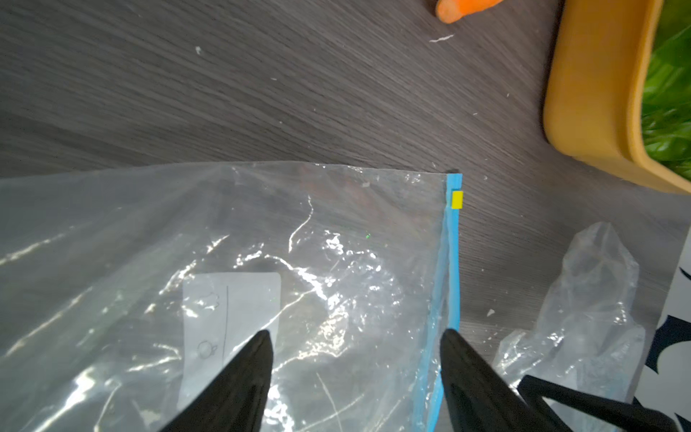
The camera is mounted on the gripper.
(1) I need the yellow tray located at [605, 38] at the white label located at [231, 303]. Do I move it left or right in the picture?
Solution: left
(2) Say whether the yellow tray located at [605, 38] appears up or down from the white label located at [231, 303] in the image.
Solution: up
